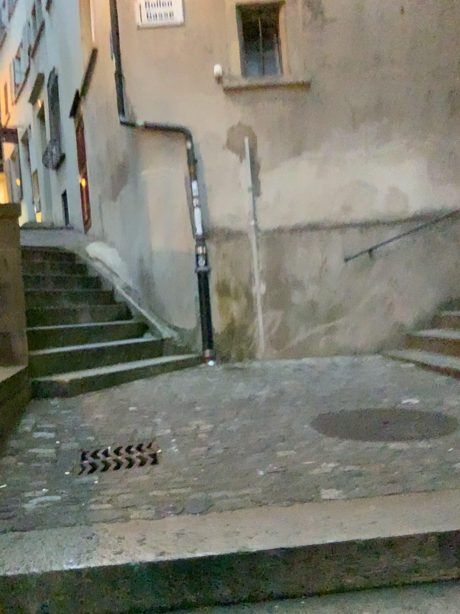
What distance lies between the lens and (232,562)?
154cm

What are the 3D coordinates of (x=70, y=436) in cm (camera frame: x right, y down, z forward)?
(-85, 69, 294)

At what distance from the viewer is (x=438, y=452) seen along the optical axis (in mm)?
2174

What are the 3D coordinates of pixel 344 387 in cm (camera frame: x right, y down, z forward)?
(74, 52, 361)

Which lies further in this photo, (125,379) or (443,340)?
(443,340)

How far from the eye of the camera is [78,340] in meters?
4.72

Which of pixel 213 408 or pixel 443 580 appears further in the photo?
pixel 213 408

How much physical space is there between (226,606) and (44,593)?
1.62 feet

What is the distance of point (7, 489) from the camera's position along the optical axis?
215 cm

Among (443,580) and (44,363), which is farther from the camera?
(44,363)

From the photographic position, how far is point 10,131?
4276 mm

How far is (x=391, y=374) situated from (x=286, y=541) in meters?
2.54

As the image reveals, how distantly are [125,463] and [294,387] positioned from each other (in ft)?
5.29

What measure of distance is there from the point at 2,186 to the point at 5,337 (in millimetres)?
1148

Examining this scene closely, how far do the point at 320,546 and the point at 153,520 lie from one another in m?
0.52

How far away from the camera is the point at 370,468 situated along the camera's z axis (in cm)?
206

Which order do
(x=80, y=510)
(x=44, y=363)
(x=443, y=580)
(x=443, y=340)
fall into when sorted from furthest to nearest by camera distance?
1. (x=443, y=340)
2. (x=44, y=363)
3. (x=80, y=510)
4. (x=443, y=580)

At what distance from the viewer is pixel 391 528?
5.20 ft

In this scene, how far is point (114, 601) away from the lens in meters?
1.50

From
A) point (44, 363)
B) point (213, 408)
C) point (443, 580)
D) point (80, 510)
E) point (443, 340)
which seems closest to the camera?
point (443, 580)

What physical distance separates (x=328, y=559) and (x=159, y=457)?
3.47 ft

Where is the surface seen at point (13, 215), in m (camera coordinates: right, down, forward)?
(-1.62, -0.68, 4.12)

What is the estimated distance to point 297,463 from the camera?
219cm
